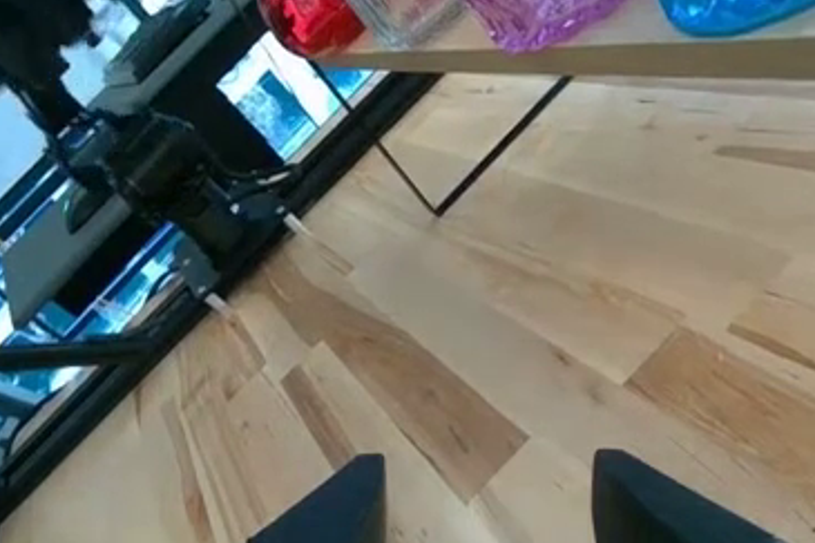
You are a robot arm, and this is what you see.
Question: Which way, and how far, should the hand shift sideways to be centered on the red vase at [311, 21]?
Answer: Something like 7.5 centimeters to the left.

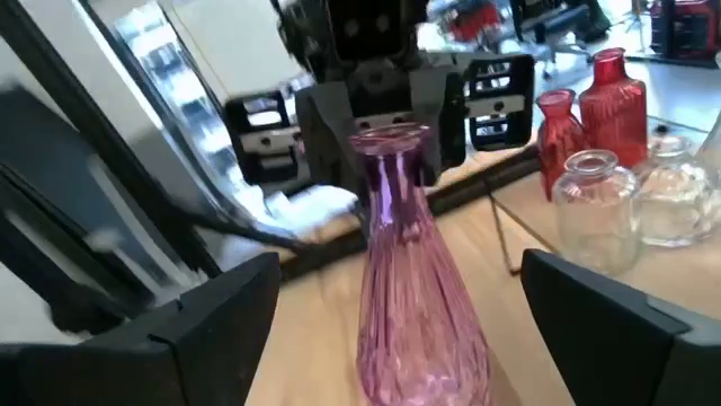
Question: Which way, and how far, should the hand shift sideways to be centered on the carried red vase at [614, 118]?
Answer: Something like 24.0 centimeters to the right.

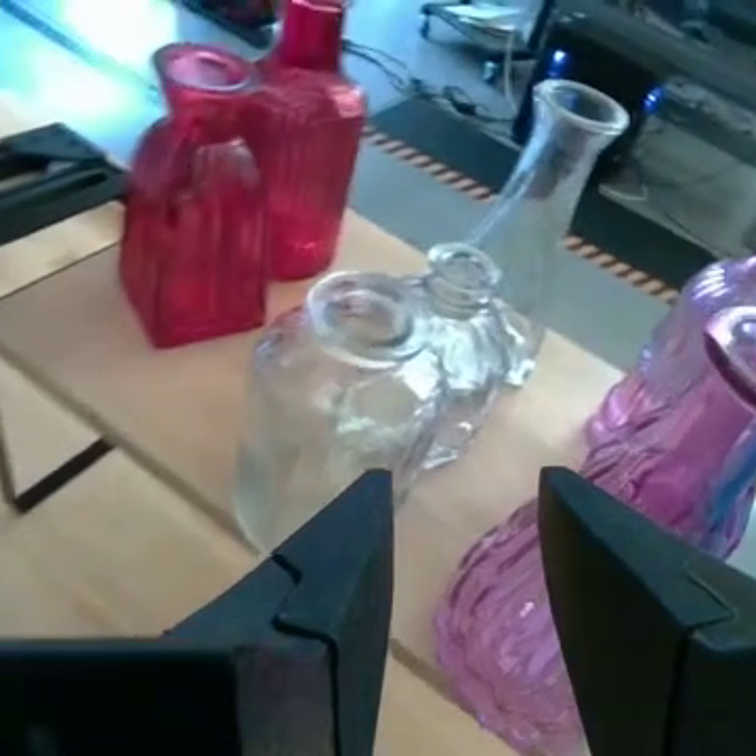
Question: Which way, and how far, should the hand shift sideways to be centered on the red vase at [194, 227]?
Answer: Something like 9.2 centimeters to the left.

